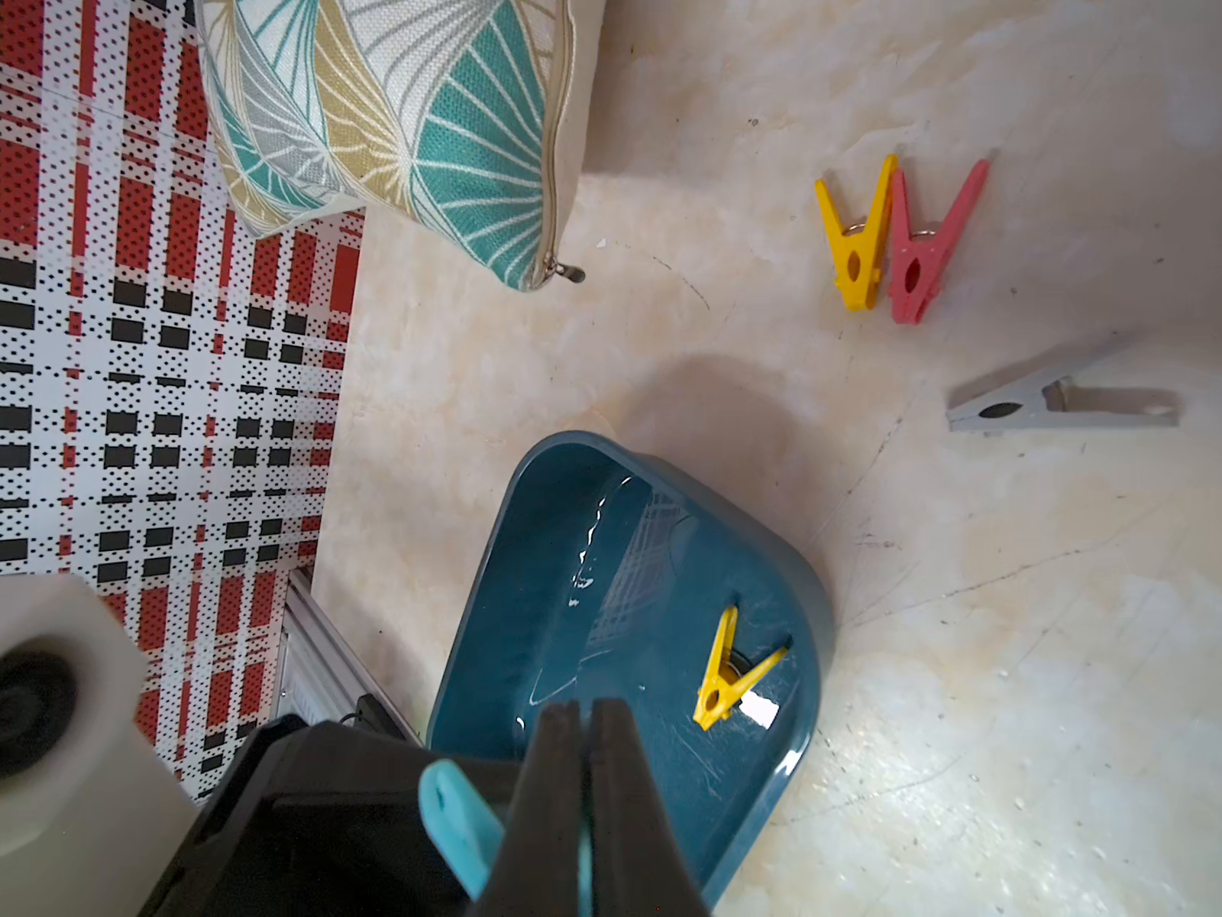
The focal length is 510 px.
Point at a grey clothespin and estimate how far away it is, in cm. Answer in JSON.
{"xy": [1029, 396], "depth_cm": 17.2}
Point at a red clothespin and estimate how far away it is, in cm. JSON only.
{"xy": [918, 256], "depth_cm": 19.2}
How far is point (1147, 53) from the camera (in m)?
0.162
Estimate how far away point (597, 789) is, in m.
0.074
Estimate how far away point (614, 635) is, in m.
0.291
